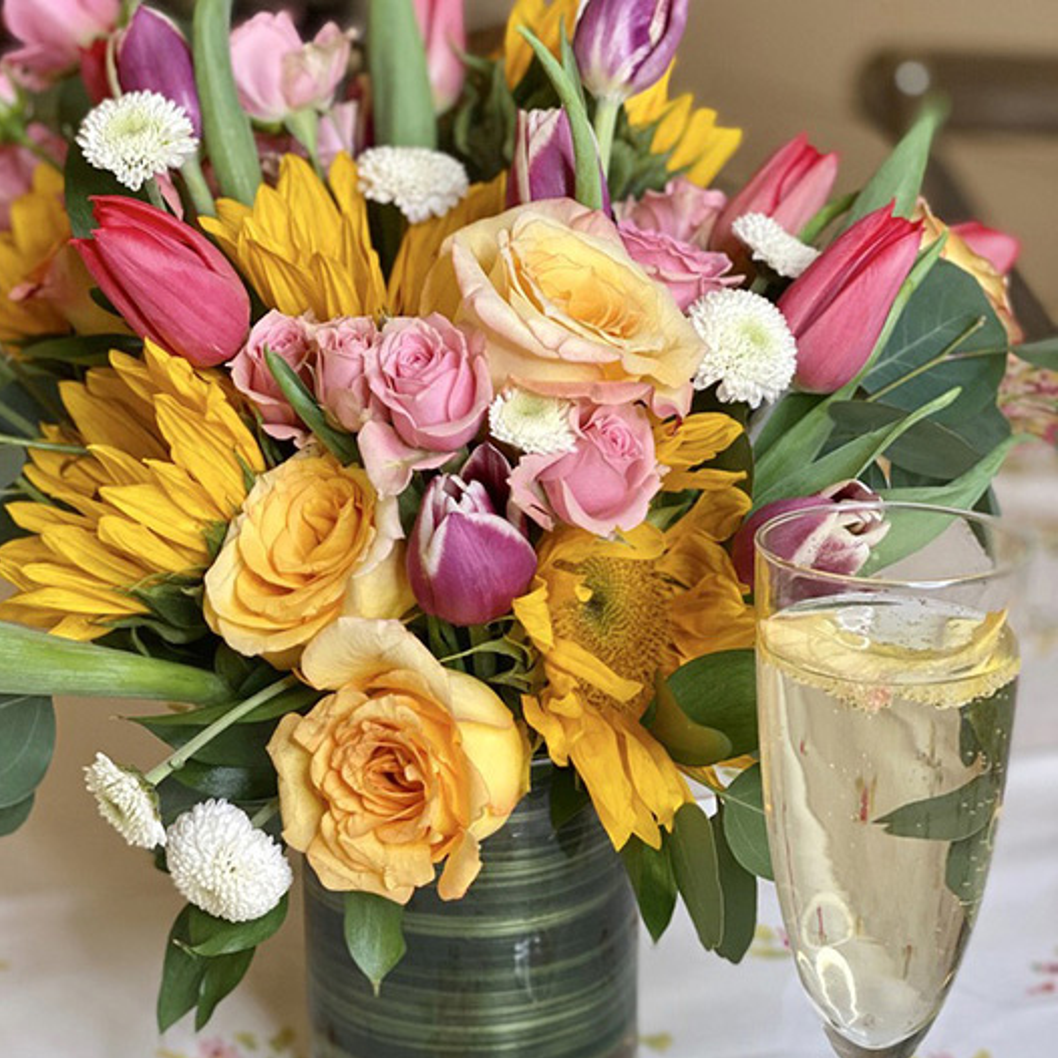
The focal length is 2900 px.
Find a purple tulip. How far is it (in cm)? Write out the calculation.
Location: (469, 544)
Endpoints: (463, 622), (481, 445)
Size in the image = √((481 − 463)² + (622 − 445)²) = 178 px
Real size ≈ 5.4 cm
Distance from the camera = focal length × real size / size in the image = 2900 × 5.4 / 178 = 88.0 cm
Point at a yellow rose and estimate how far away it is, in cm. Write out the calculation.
Location: (395, 765)
Endpoints: (363, 620), (445, 900)
Size in the image = √((445 − 363)² + (900 − 620)²) = 292 px
Real size ≈ 9.0 cm
Distance from the camera = focal length × real size / size in the image = 2900 × 9.0 / 292 = 89.4 cm
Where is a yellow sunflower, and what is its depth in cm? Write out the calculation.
Location: (630, 648)
Endpoints: (610, 837), (702, 495)
Size in the image = √((702 − 610)² + (837 − 495)²) = 354 px
Real size ≈ 11.1 cm
Distance from the camera = focal length × real size / size in the image = 2900 × 11.1 / 354 = 90.9 cm
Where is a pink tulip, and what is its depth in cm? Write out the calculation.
Location: (849, 298)
Endpoints: (801, 385), (890, 206)
Size in the image = √((890 − 801)² + (385 − 206)²) = 200 px
Real size ≈ 6.4 cm
Distance from the camera = focal length × real size / size in the image = 2900 × 6.4 / 200 = 92.8 cm
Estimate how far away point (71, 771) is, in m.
1.234
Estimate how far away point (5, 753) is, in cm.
96.4
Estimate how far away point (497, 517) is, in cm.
87.0
